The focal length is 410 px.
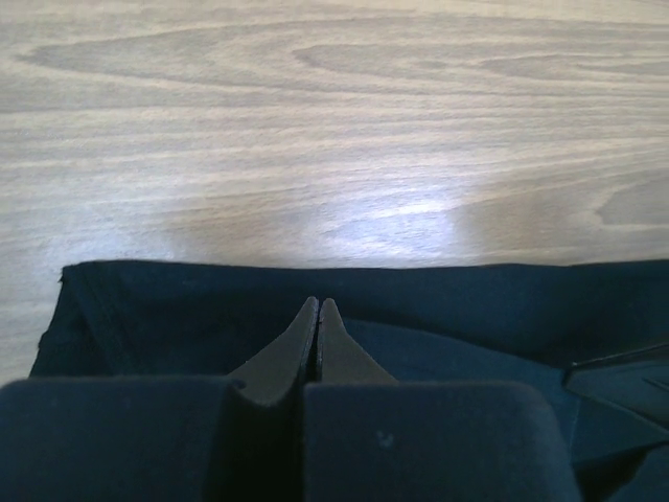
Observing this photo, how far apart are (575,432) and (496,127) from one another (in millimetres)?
185

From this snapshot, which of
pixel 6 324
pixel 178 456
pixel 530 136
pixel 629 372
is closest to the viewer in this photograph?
pixel 178 456

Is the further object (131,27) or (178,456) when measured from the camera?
(131,27)

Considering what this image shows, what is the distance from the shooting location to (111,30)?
0.612ft

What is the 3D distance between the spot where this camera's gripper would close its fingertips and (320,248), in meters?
0.073

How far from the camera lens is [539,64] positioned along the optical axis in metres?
0.257

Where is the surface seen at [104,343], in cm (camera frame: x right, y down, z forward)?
(-10.4, 3.9, 18.0)

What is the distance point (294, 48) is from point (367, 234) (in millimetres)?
105

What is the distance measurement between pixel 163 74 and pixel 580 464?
31.5cm

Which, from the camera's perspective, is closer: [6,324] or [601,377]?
[6,324]

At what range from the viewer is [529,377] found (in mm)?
225

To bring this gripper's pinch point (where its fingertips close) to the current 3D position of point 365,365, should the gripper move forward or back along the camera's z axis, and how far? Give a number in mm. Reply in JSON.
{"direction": "back", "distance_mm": 63}

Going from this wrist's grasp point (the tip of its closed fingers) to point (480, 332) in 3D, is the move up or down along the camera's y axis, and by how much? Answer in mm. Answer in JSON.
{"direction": "down", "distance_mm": 26}

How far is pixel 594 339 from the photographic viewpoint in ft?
0.859

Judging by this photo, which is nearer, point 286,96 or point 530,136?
point 286,96

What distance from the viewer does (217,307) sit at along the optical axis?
0.196m

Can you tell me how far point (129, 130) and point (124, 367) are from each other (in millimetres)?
109

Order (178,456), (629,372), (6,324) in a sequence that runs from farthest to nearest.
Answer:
(629,372), (6,324), (178,456)

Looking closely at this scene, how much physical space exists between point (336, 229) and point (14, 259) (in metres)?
0.148

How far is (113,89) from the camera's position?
188mm

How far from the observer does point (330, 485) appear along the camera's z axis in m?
0.029

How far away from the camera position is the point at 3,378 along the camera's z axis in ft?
0.583

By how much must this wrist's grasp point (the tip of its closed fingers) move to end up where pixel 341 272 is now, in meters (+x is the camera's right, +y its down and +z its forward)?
(0.009, -0.010, 0.070)

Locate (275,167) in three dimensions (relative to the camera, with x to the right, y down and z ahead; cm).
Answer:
(-3.2, -4.5, 21.0)

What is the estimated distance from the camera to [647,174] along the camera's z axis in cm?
28.7

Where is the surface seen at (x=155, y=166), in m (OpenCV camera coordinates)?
(-0.086, -0.042, 0.193)

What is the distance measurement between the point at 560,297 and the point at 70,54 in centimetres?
29.7
